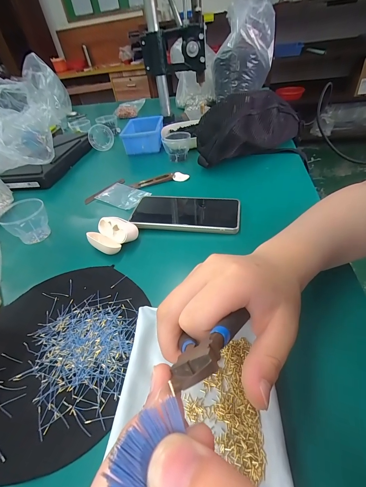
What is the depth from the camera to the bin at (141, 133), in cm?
61.9
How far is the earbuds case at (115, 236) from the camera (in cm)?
34.0
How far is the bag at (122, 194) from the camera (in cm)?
44.2
